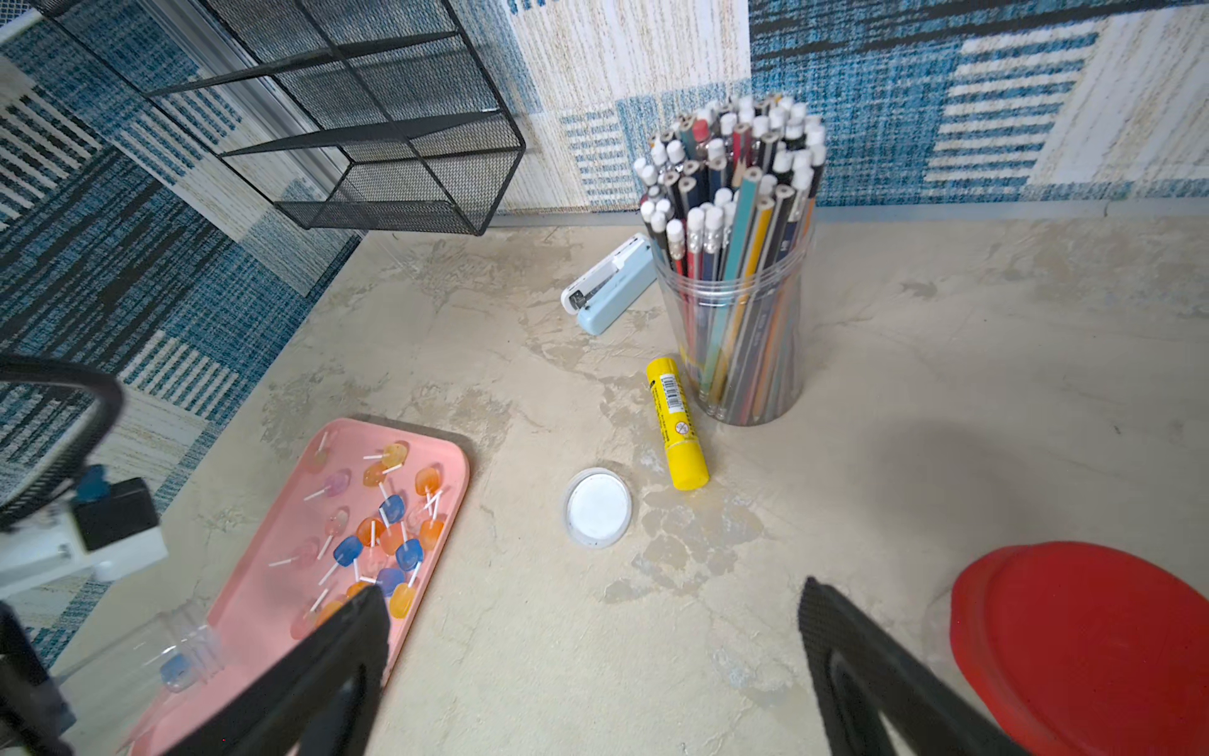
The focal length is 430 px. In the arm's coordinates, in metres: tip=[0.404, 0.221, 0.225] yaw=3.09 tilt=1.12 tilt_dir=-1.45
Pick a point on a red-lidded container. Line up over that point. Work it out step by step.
Red-lidded container: pixel (1080, 654)
Going straight down, the gripper lands at: (715, 674)
Error right in the picture ≈ 0.132 m
Error up in the picture ≈ -0.001 m
Picture right, in the arm's axes = (cos(yaw), sin(yaw)) = (cos(3.09), sin(3.09)) = (-0.999, 0.052)
Picture up, in the arm's axes = (-sin(yaw), cos(yaw)) = (-0.052, -0.999)
Move = error right * picture right + error up * picture up = 0.132 * (-0.999, 0.052) + (-0.001) * (-0.052, -0.999) = (-0.132, 0.008) m
New position = tip + move = (0.404, 0.221) + (-0.132, 0.008) = (0.272, 0.229) m
Length of the move = sqrt((-0.132)^2 + 0.008^2) = 0.132 m
Lined up to begin with (within 0.02 m)? 0.132 >= 0.02, so no
